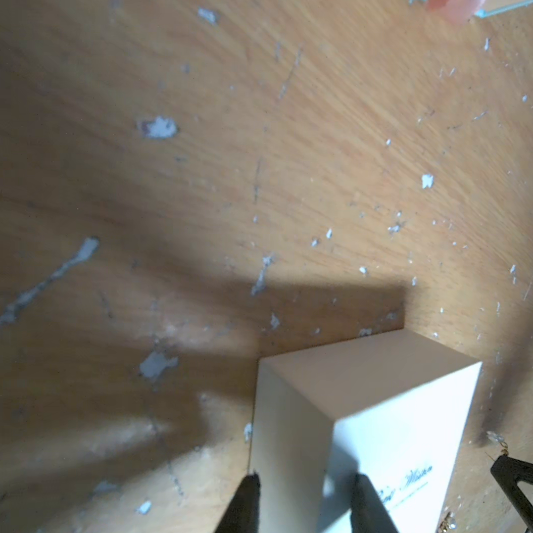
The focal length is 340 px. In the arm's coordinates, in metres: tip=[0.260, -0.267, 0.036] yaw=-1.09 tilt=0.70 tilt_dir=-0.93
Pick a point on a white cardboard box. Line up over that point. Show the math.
White cardboard box: at (361, 404)
Going straight down, the gripper lands at: (293, 487)
Error right in the image ≈ 0.016 m
Error up in the image ≈ 0.024 m
Image right, in the arm's axes = (cos(yaw), sin(yaw)) = (cos(-1.09), sin(-1.09)) = (0.462, -0.887)
Image up, in the arm's axes = (-sin(yaw), cos(yaw)) = (0.887, 0.462)
Move = error right * image right + error up * image up = 0.016 * (0.462, -0.887) + 0.024 * (0.887, 0.462) = (0.029, -0.003) m
Goal = tip + move = (0.260, -0.267) + (0.029, -0.003) = (0.289, -0.270) m
Length of the move = sqrt(0.029^2 + (-0.003)^2) = 0.029 m
Lined up before the move (within 0.02 m)? 0.029 >= 0.02, so no
